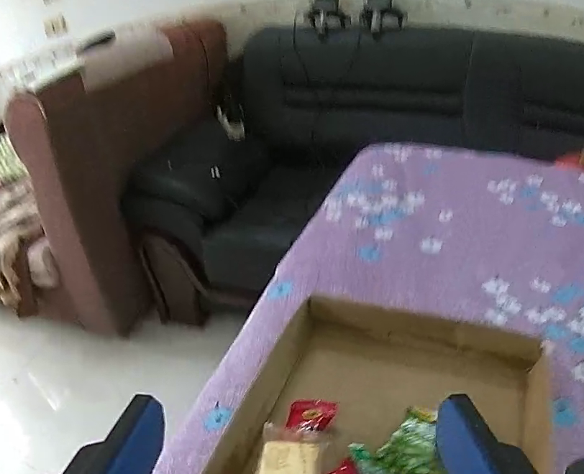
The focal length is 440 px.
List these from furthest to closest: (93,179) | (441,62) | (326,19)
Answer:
(326,19), (441,62), (93,179)

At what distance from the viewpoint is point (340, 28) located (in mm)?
1443

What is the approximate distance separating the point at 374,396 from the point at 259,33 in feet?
4.969

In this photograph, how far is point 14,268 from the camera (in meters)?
1.305

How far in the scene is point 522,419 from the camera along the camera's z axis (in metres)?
0.279

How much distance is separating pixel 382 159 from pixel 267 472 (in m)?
0.512

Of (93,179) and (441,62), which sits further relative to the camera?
(441,62)

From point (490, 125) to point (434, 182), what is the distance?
875 mm

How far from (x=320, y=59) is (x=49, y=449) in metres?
1.541

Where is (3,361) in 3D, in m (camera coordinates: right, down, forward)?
(-1.139, 0.455, 1.422)

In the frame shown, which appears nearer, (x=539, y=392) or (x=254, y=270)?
(x=539, y=392)

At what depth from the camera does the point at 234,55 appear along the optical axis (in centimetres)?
173.7

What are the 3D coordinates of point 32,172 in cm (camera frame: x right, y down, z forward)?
(-72.5, -19.9, 108.6)

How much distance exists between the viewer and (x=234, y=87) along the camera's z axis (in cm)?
158.5

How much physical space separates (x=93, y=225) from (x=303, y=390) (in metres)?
1.070

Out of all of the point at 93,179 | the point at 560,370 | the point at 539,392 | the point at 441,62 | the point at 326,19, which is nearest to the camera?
the point at 539,392

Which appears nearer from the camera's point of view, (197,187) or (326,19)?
(197,187)

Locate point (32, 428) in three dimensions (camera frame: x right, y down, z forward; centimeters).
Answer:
(-85.4, 59.7, 116.2)

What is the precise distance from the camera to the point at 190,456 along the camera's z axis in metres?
0.280

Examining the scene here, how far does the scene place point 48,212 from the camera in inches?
45.30

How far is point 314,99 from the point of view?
1.487 metres

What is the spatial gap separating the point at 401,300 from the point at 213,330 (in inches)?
45.18

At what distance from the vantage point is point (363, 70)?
1.394 metres
